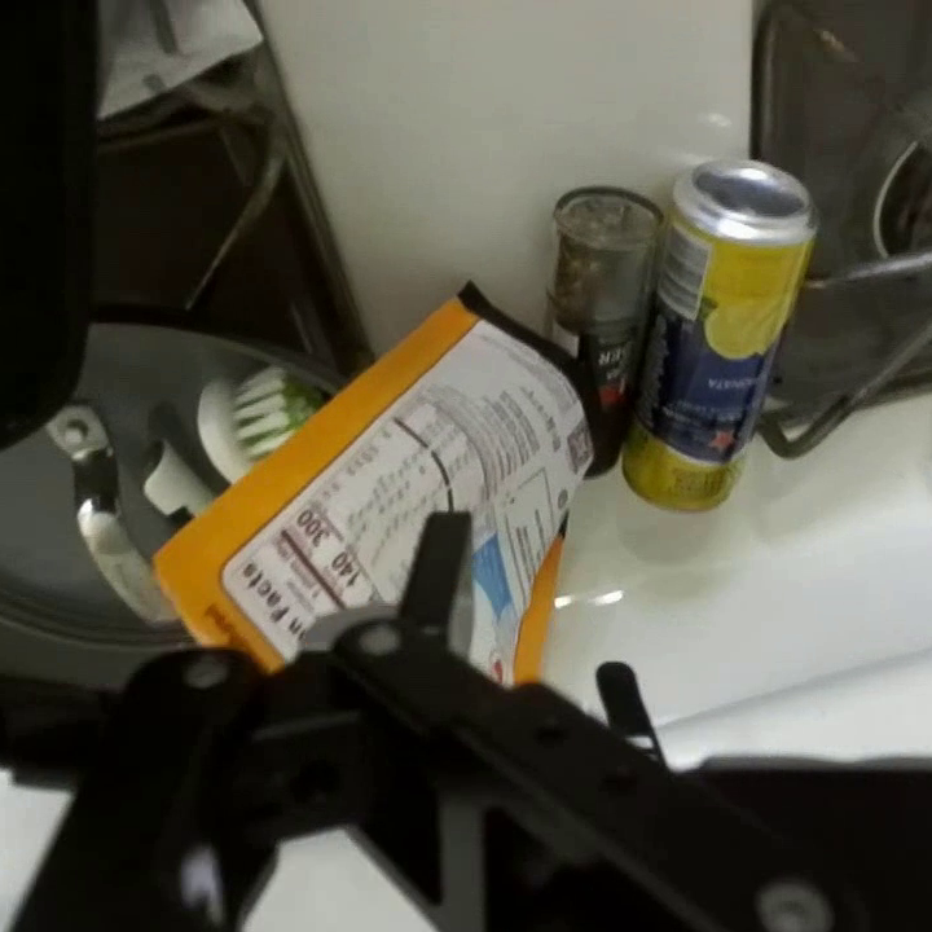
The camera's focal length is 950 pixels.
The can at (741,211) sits 348 mm from the camera.
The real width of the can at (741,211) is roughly 51 mm.
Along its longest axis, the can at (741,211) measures 153 mm.
